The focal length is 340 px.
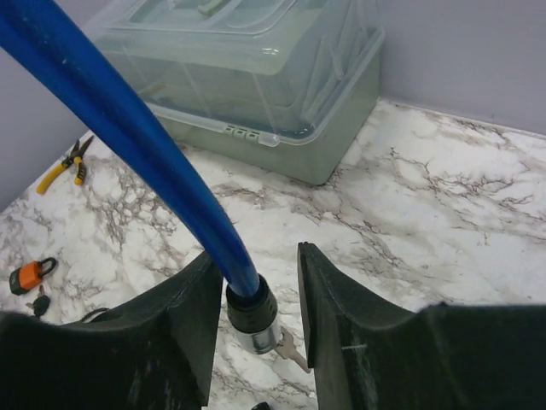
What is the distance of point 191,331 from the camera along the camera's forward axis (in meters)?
0.091

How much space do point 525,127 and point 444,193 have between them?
13.5 cm

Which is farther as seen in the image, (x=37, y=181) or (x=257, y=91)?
(x=37, y=181)

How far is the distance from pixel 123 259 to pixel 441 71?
0.524 metres

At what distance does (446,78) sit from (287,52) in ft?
0.793

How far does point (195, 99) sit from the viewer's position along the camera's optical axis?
434 mm

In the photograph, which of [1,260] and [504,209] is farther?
[1,260]

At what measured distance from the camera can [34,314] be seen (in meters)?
0.506

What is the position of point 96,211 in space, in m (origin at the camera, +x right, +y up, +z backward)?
(-0.323, -0.007, -0.600)

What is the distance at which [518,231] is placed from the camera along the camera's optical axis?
35.3cm

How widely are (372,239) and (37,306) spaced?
50.5 cm

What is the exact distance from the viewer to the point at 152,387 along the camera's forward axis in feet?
0.212

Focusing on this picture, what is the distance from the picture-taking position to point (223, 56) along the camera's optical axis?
34.2 centimetres

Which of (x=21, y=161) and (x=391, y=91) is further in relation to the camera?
(x=21, y=161)

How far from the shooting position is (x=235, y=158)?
54.5cm

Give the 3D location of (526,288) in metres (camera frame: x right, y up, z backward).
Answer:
(0.245, -0.079, -0.322)

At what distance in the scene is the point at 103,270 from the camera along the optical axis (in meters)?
0.516
